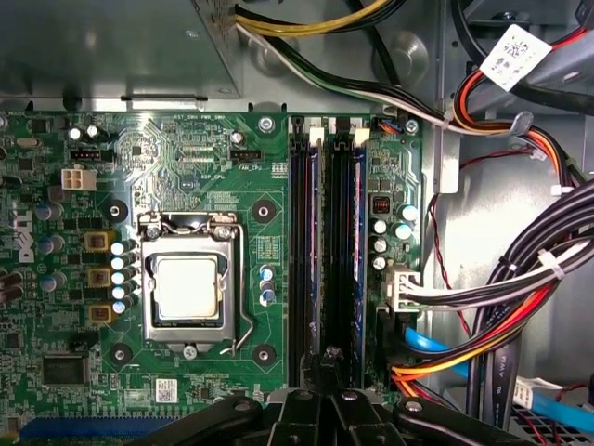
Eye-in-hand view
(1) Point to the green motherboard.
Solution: (185, 177)
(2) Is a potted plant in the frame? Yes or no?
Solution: no
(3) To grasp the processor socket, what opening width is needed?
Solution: I'd estimate 4.8 cm.
